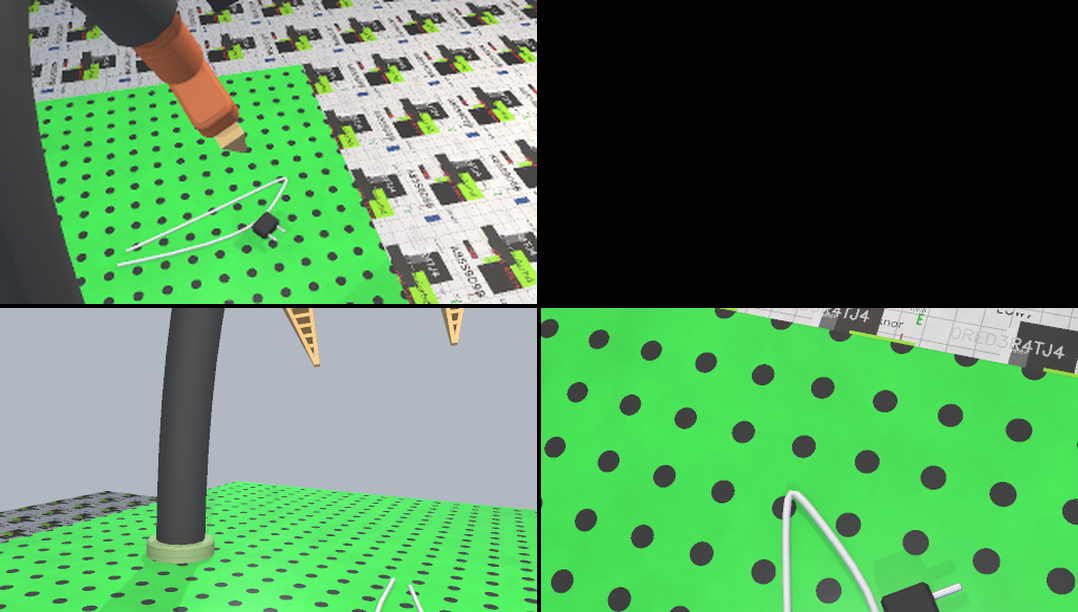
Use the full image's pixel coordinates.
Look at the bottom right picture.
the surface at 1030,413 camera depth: 41.3 cm.
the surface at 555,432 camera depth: 45.7 cm.
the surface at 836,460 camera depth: 42.2 cm.
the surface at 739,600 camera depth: 40.3 cm.
